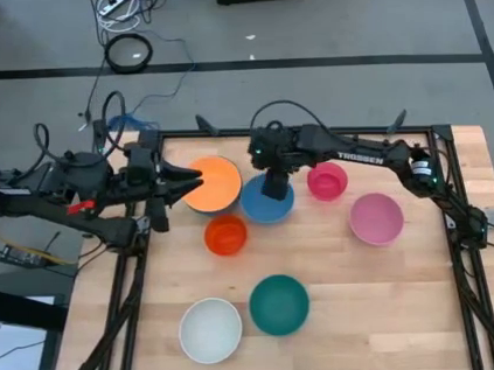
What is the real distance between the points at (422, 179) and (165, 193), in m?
0.500
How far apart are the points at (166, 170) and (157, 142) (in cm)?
6.3
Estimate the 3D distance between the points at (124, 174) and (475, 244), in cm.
82.3
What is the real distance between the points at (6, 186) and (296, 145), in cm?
54.5
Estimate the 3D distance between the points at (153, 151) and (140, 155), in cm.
7.8
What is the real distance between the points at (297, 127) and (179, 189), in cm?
27.8
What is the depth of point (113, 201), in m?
0.658
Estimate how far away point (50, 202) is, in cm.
64.5
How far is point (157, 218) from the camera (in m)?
0.625
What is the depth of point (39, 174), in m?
0.652
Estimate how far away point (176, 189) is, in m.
0.679
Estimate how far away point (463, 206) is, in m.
0.875
